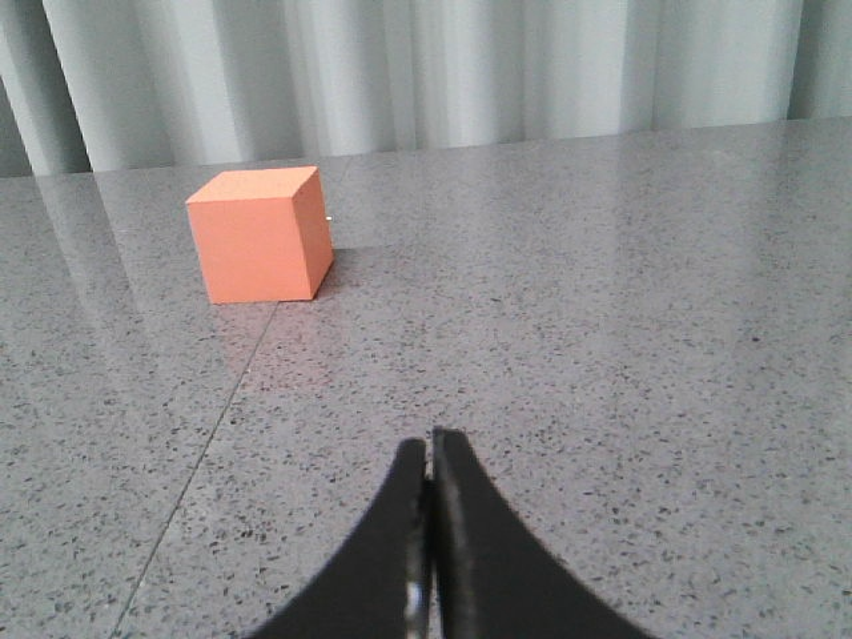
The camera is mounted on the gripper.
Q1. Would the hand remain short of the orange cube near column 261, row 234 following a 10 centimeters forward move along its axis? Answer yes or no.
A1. Yes.

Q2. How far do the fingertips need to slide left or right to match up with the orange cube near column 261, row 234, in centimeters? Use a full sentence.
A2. The left/right gap between the gripper fingers and the orange cube near column 261, row 234 measures 9.4 centimeters left.

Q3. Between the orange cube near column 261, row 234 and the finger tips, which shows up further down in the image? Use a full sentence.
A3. In the image, the finger tips appear further down.

